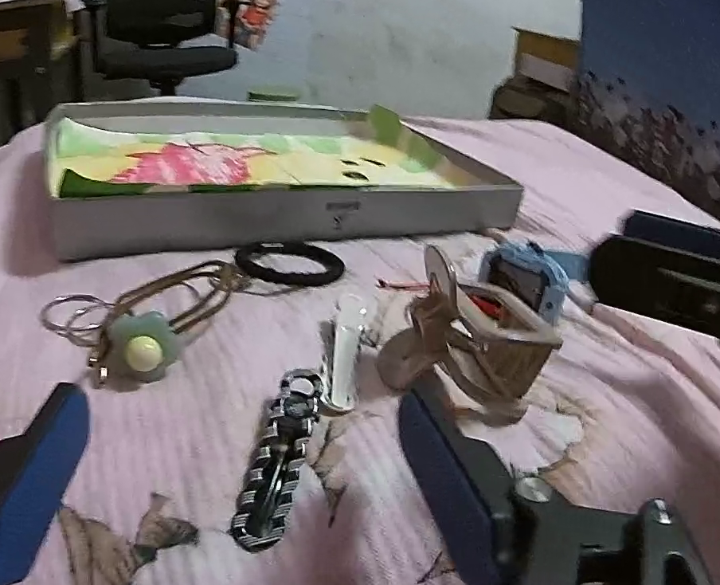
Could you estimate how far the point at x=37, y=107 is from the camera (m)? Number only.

0.836

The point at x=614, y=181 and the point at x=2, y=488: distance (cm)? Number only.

73.9

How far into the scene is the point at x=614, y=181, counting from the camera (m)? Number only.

0.631

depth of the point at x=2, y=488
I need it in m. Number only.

0.061

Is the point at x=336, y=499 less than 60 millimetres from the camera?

no

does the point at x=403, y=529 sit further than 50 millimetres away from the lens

yes

